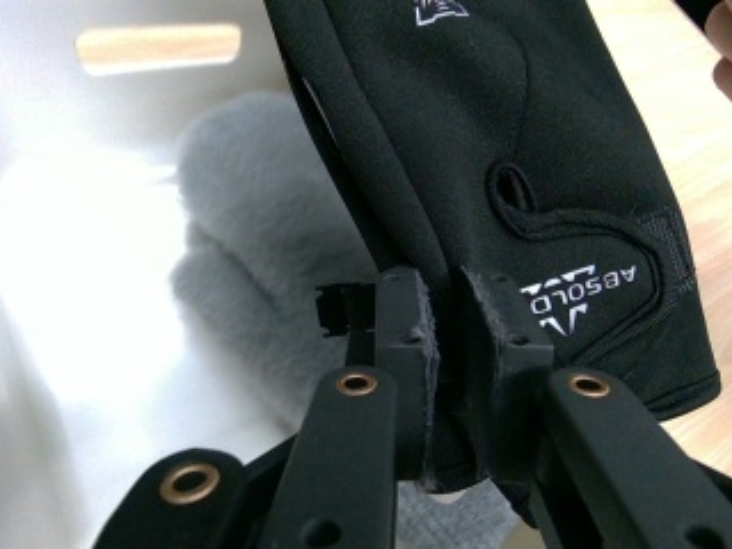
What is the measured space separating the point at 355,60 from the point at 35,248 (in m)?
0.208

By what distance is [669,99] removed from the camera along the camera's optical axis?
48.0 centimetres

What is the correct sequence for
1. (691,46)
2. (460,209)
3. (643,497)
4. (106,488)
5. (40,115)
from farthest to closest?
(691,46) → (40,115) → (106,488) → (460,209) → (643,497)

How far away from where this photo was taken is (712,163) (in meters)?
0.450

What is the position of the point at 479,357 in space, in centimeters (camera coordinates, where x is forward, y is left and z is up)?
(8.2, -1.9, -1.4)

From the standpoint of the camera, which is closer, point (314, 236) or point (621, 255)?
point (621, 255)

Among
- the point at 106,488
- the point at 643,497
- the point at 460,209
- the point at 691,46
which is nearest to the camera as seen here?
the point at 643,497

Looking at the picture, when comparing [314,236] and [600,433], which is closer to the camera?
[600,433]

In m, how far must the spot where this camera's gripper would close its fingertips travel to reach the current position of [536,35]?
0.075

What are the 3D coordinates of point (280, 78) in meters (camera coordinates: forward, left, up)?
(0.278, 0.047, 0.108)

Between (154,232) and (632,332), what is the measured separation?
227 mm

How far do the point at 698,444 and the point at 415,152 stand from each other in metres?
0.309

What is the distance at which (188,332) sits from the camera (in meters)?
0.241

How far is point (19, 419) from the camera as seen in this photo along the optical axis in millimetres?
207

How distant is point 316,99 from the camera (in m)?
0.096

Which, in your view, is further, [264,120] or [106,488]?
[264,120]

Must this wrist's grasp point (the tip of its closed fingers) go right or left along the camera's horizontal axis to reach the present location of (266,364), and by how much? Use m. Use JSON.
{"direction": "left", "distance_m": 0.055}

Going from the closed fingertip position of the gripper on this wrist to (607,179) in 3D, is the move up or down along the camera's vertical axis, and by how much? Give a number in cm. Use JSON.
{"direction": "up", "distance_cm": 3.0}

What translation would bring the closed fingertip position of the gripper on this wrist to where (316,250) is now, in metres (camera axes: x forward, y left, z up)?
(0.095, 0.037, 0.017)

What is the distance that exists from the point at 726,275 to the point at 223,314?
1.276ft

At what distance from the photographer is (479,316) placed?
8.1 centimetres

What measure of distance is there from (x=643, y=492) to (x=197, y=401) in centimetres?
21.1

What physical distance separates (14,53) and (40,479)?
0.167m

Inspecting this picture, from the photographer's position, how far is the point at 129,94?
245mm

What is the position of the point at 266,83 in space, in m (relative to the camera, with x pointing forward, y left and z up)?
(0.275, 0.054, 0.105)

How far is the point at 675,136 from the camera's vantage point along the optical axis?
453mm

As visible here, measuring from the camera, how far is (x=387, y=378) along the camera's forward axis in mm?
69
